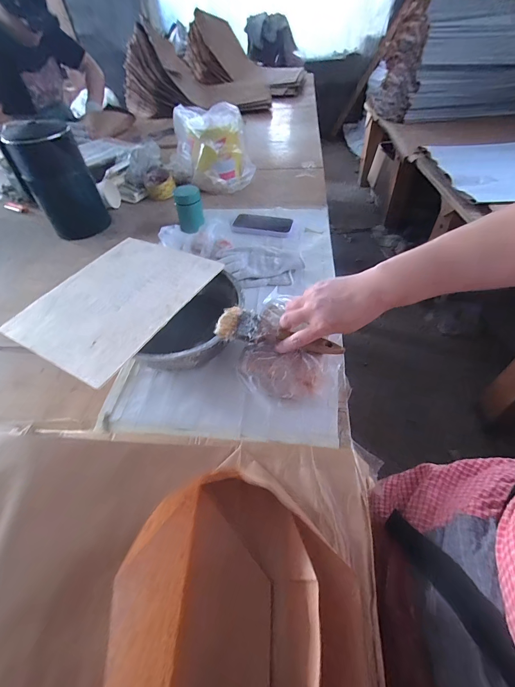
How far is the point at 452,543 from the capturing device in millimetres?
283

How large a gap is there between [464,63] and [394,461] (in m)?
2.02

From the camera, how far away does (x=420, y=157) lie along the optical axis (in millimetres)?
1342

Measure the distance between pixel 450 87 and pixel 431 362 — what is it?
59.58 inches

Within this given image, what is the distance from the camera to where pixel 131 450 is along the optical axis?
37.3 cm

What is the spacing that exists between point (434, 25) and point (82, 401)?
224.8cm

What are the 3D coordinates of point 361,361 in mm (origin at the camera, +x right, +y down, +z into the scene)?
(441, 75, 1240)

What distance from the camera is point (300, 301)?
388 millimetres

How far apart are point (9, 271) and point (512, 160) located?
1773 millimetres

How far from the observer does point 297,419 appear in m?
0.40

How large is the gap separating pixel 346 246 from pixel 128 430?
1752 mm

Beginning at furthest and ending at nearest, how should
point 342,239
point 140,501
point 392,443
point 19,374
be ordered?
point 342,239
point 392,443
point 19,374
point 140,501

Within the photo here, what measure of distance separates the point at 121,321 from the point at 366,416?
1058 mm

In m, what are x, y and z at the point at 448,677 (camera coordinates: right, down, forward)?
(0.162, 0.285, 0.250)

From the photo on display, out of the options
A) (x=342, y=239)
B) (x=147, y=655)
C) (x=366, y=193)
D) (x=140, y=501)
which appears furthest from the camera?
(x=366, y=193)

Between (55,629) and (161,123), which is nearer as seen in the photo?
(55,629)

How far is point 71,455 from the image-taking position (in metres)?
0.36

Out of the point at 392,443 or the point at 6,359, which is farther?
the point at 392,443

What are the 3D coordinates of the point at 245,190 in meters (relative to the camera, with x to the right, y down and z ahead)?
(-0.036, -0.468, 0.896)

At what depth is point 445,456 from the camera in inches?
42.60

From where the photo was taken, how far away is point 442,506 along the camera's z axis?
1.185 ft

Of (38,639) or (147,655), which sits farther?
(38,639)

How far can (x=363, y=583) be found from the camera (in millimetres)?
284
